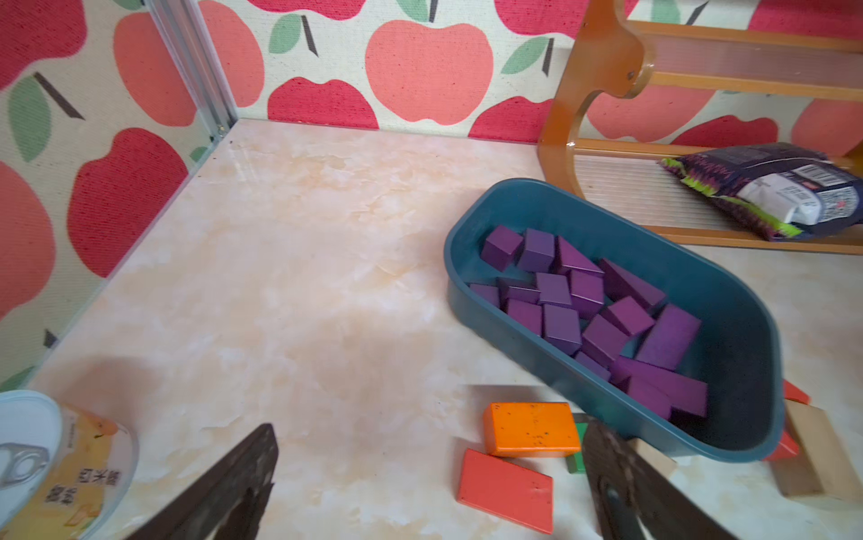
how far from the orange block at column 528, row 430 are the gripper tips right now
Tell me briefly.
Distance is 14.4 cm.

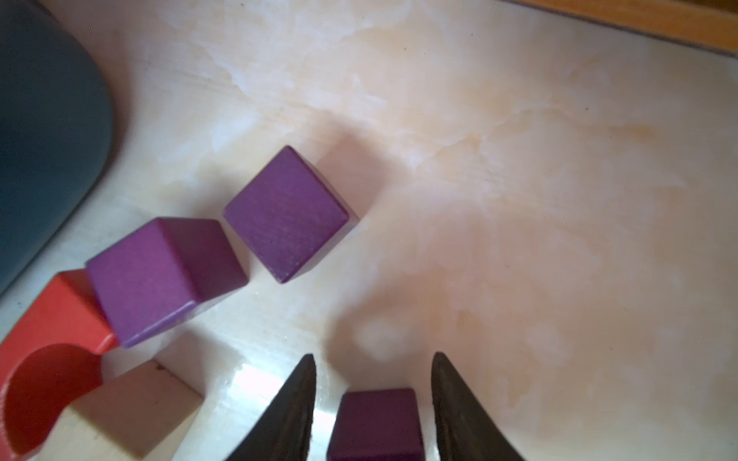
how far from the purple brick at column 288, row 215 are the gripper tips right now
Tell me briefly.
Distance is 6.1 cm.

